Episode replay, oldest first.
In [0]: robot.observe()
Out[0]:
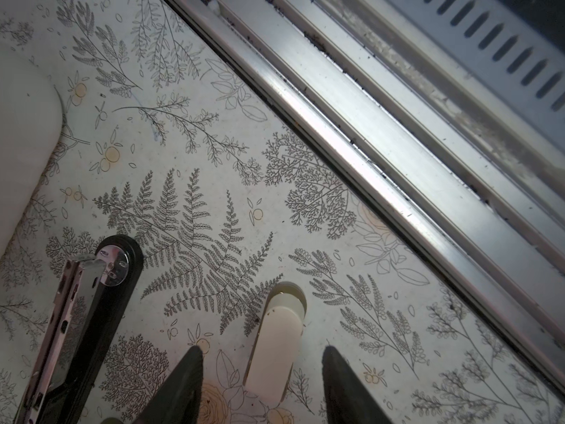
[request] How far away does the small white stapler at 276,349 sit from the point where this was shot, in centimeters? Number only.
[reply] 13
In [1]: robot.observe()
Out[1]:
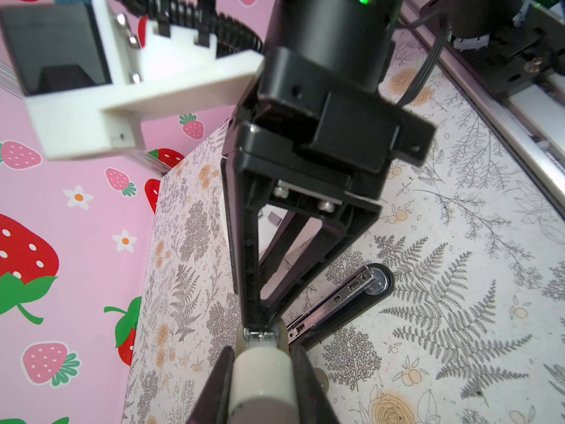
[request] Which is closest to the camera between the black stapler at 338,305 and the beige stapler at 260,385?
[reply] beige stapler
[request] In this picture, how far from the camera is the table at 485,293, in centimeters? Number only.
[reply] 23
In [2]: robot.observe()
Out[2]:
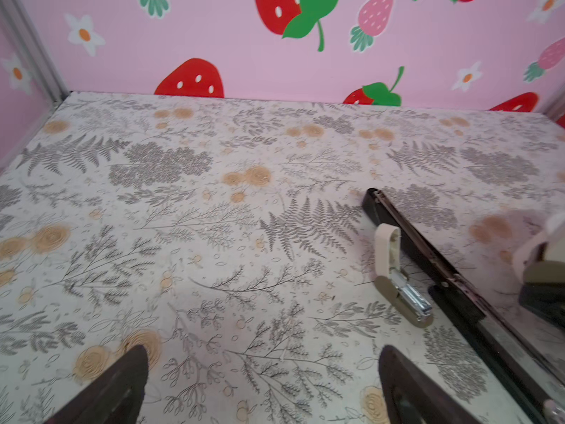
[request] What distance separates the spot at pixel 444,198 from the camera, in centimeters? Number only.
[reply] 41
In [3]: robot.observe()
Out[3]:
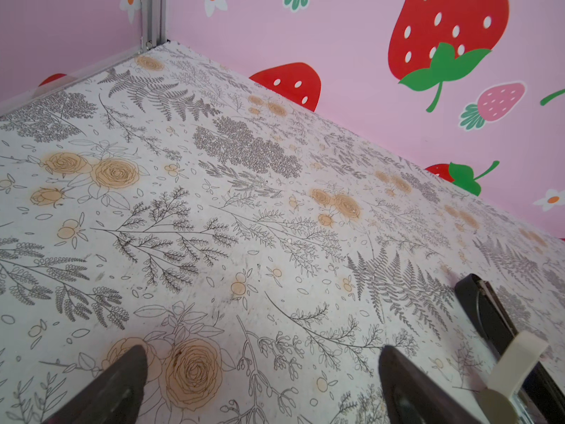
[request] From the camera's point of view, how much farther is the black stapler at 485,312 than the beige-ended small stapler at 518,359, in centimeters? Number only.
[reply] 8
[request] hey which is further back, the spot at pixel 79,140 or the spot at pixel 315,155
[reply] spot at pixel 315,155
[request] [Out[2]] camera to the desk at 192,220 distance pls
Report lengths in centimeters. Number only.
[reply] 31
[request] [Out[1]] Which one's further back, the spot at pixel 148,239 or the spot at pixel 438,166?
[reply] spot at pixel 148,239
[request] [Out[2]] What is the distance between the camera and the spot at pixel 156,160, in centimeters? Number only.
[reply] 37
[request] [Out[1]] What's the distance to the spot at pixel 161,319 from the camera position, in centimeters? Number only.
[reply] 48
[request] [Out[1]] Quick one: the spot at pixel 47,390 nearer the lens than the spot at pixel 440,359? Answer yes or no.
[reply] No
